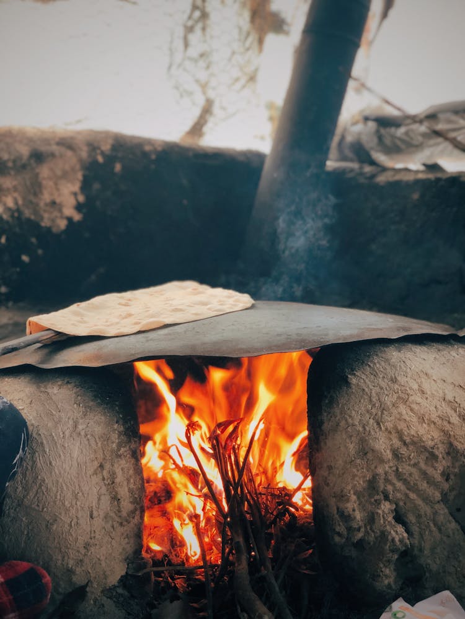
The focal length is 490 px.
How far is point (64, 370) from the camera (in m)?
0.560
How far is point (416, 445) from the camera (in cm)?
49.7
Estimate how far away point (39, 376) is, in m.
0.554
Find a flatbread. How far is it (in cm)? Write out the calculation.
Pixel: (141, 311)
Endpoints: (26, 327), (251, 298)
Apparent size = √((251 − 26)² + (327 − 298)²) = 227 px
Actual size ≈ 32.5 cm
Depth = focal length × actual size ÷ apparent size = 490 × 32.5 ÷ 227 = 70.2 cm
